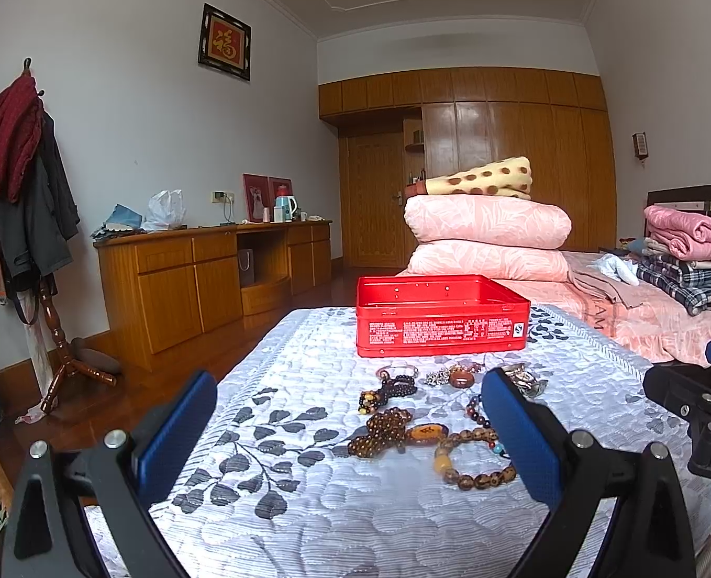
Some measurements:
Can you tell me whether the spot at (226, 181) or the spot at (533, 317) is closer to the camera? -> the spot at (533, 317)
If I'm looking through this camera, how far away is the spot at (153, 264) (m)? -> approximately 1.39m
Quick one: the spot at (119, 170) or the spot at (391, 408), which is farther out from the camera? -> the spot at (119, 170)
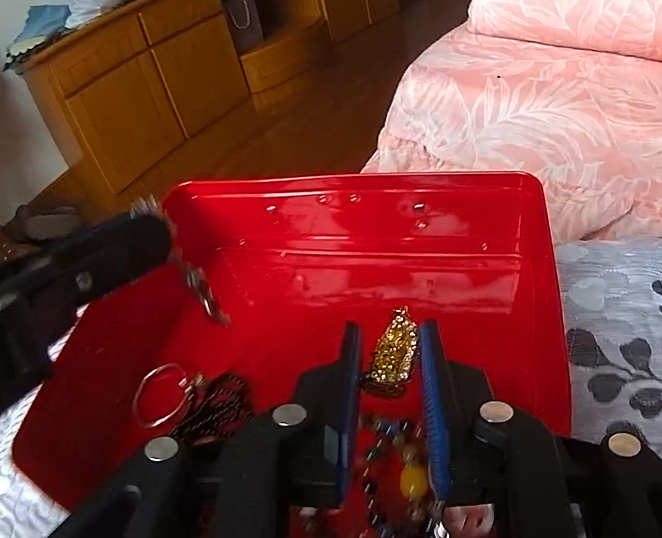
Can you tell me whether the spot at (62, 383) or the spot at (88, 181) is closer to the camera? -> the spot at (62, 383)
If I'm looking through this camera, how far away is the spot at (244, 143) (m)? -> approximately 1.58m
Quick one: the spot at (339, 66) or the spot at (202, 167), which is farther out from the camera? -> the spot at (339, 66)
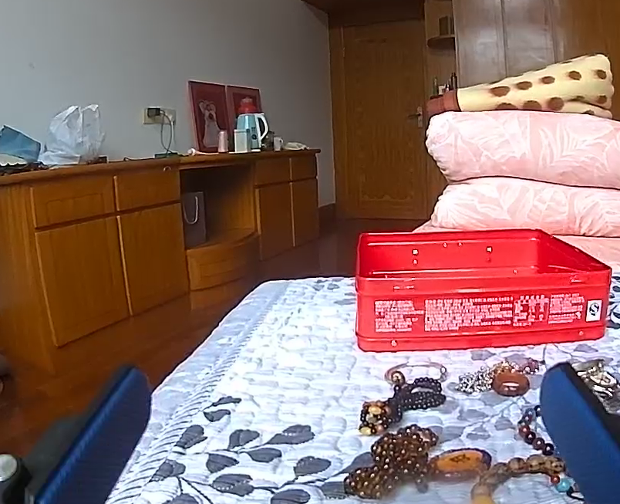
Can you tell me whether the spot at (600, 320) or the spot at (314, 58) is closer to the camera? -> the spot at (600, 320)
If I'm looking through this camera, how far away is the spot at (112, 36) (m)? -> approximately 2.13m
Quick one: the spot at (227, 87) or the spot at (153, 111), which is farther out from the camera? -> the spot at (227, 87)
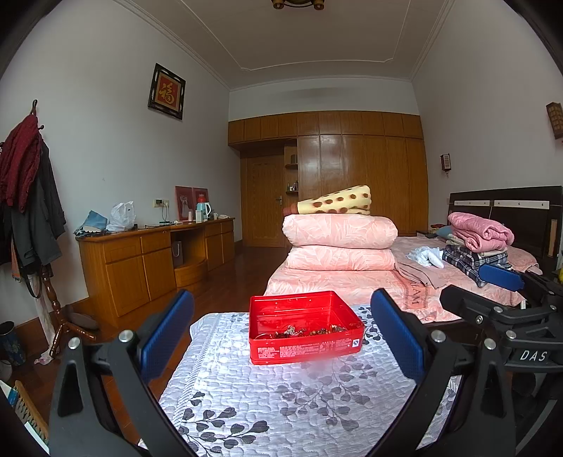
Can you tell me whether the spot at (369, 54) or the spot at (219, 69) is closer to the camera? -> the spot at (369, 54)
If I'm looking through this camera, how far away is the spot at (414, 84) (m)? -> approximately 2.85m
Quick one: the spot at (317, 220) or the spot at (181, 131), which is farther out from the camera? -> the spot at (181, 131)
